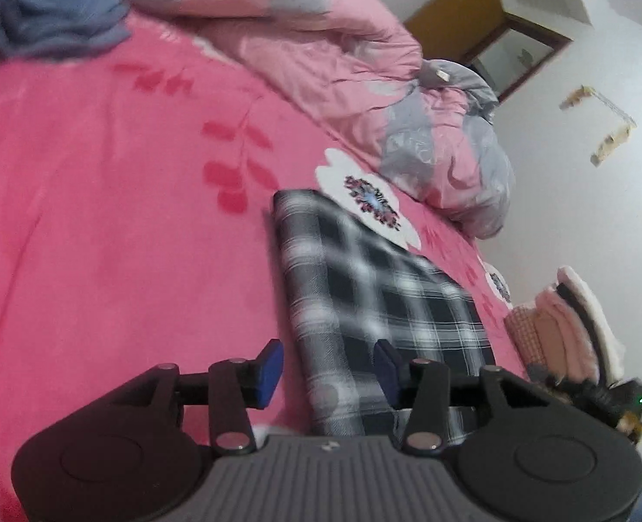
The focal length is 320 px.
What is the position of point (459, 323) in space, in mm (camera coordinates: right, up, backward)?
(152, -68, -329)

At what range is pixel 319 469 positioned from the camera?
0.05 metres

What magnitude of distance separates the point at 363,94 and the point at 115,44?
51.7 cm

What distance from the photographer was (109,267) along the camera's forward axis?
15.7 cm

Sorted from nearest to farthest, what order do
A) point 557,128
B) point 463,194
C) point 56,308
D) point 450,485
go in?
point 450,485
point 56,308
point 463,194
point 557,128

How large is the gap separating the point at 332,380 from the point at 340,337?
33mm

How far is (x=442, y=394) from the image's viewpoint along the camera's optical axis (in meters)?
0.08

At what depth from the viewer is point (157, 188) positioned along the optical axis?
222mm

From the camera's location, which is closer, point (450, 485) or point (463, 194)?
point (450, 485)

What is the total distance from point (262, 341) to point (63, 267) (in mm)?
133

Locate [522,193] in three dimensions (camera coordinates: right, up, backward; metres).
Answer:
(1.171, 0.404, -1.603)

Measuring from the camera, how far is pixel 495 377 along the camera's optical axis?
0.266ft

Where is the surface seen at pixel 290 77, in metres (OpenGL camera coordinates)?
(-0.063, 0.370, -0.576)

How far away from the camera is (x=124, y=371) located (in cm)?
13.0

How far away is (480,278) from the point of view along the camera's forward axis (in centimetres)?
77.7

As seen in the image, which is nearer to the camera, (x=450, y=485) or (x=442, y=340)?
(x=450, y=485)

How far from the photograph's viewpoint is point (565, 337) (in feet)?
1.77

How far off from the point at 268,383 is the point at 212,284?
4.57 inches

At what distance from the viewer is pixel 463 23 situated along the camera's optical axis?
193.3 cm

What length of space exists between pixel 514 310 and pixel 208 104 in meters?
0.77

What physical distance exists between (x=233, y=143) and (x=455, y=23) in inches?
104.25

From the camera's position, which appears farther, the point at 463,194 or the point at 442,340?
the point at 463,194

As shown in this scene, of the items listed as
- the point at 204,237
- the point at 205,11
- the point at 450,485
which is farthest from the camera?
the point at 205,11
